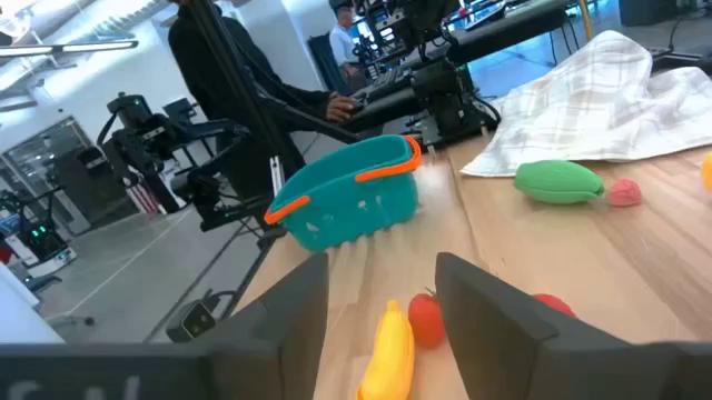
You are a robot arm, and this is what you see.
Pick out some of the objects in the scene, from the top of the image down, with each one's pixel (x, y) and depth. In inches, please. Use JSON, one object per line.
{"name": "white checkered cloth", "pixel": [602, 102], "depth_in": 20.2}
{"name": "green toy vegetable", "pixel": [550, 181], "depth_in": 15.6}
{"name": "teal plastic basket", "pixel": [366, 187], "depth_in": 18.6}
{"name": "pink toy fruit", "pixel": [625, 192], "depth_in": 14.0}
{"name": "red toy strawberry", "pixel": [424, 310], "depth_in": 11.9}
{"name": "yellow toy banana", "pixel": [388, 375], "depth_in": 10.1}

